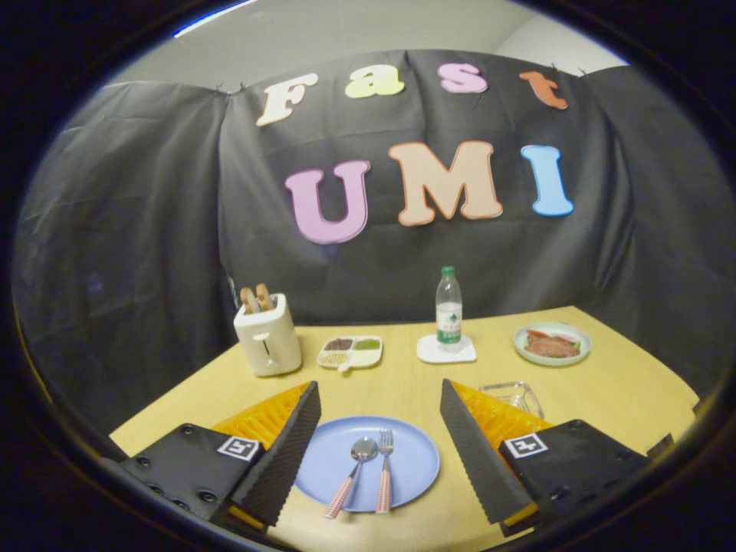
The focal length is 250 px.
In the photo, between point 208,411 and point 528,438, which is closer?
point 528,438

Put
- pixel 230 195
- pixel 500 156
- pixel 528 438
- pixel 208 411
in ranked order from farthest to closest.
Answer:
pixel 230 195, pixel 500 156, pixel 208 411, pixel 528 438

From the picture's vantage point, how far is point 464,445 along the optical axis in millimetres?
79

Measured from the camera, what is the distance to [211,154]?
0.793m

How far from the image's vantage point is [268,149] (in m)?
0.768

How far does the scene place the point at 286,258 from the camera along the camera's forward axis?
845 mm

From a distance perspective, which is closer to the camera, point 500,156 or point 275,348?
point 275,348

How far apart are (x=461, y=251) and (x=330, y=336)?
19.69 inches

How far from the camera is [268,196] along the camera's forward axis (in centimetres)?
80.5

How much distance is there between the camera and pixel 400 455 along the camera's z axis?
0.843 feet

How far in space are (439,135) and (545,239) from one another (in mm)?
517

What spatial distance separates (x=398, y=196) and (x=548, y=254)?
1.773ft

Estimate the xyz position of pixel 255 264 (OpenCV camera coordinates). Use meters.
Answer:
(-0.420, -0.054, 0.873)

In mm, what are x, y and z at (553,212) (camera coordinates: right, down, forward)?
(603, -250, 639)

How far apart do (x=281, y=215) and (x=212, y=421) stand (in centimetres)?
73.1

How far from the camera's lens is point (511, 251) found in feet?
2.298

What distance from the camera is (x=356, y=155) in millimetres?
722

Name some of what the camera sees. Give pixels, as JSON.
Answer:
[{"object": "plain light wall", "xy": [349, 34]}, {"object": "pale wood counter", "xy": [602, 391]}]
